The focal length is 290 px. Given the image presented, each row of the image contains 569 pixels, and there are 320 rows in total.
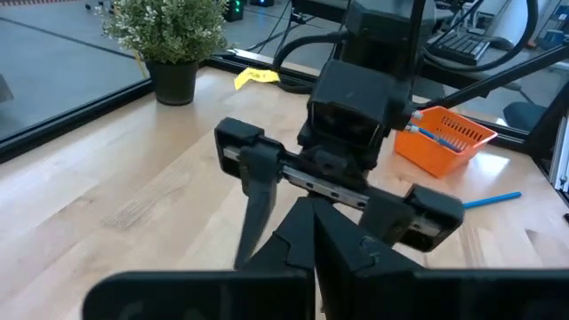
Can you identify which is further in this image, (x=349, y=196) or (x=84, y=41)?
(x=84, y=41)

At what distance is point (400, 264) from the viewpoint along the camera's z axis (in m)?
0.059

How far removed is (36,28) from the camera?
3133mm

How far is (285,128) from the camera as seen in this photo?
1.652 ft

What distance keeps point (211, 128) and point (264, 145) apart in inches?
11.10

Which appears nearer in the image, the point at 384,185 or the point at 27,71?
the point at 384,185

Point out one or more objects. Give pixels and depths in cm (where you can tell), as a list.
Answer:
- potted plant (170,40): 39.0 cm
- orange basket (444,137)

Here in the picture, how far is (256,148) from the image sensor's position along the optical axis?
0.204m

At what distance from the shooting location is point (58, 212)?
11.40 inches

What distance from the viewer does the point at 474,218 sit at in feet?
1.263

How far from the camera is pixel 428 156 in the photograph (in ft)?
1.474

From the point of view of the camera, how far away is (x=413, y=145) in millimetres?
462

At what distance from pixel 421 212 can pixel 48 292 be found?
289 mm

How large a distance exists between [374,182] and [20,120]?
7.513 feet

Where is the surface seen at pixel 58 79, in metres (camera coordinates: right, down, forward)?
(-1.842, -0.670, 2.294)

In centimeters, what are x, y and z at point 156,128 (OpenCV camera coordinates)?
(-20.1, -5.3, 44.1)

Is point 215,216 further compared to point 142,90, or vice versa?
point 142,90

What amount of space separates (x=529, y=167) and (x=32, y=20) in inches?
183.51
